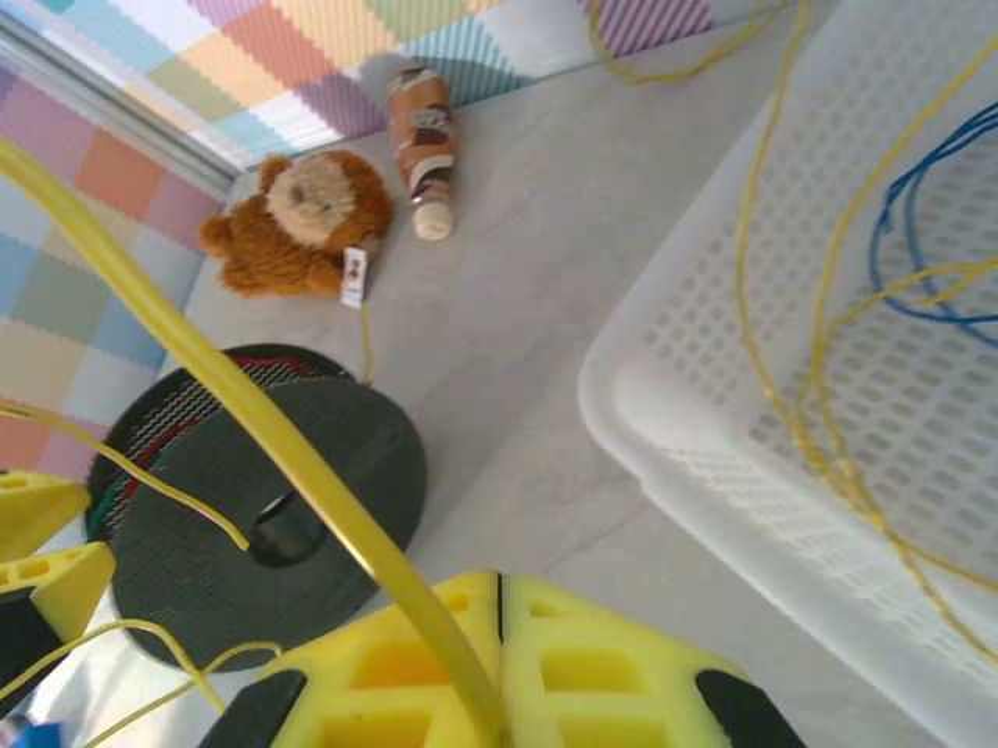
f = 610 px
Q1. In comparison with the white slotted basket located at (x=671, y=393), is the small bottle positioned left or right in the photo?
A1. left

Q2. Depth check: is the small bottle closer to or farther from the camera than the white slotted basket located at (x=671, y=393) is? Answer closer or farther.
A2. farther

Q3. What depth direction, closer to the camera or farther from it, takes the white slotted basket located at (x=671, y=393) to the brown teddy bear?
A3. farther

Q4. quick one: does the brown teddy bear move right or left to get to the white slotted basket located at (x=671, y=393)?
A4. right

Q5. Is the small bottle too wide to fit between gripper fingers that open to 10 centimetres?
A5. no

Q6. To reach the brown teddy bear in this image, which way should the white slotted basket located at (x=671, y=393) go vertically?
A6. up

